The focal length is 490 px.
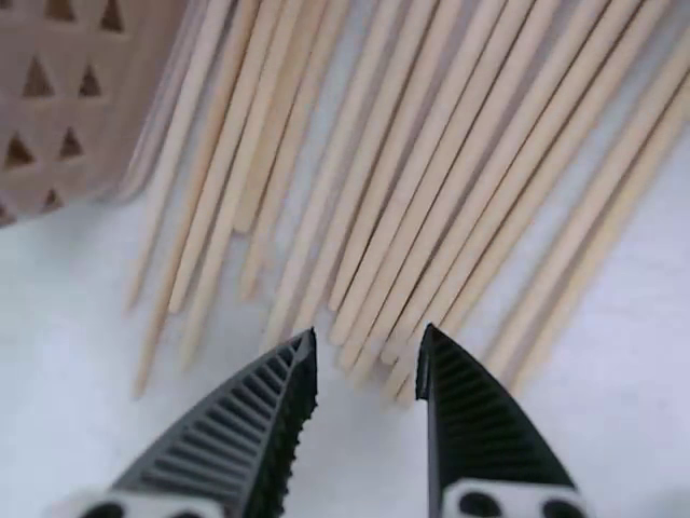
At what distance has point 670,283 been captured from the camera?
13.1cm

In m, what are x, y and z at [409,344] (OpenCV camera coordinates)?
(0.020, 0.026, 0.153)

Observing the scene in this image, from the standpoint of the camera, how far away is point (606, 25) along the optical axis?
11.8cm

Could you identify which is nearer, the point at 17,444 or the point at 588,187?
the point at 588,187

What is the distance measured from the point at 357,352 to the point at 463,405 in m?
0.060

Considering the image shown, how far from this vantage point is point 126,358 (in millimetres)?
178

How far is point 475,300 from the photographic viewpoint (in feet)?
0.473

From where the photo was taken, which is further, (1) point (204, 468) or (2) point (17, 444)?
(2) point (17, 444)

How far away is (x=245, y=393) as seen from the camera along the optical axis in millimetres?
101

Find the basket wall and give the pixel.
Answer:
(54, 97)

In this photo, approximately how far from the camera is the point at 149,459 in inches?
3.35

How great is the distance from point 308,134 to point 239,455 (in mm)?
89

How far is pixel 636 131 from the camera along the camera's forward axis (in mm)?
123

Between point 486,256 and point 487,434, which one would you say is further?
point 486,256

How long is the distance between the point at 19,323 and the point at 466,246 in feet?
0.544

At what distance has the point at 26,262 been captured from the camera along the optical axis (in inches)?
6.89

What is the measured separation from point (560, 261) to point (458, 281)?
0.092 ft

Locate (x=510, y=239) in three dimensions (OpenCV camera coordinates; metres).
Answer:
(0.047, -0.006, 0.137)
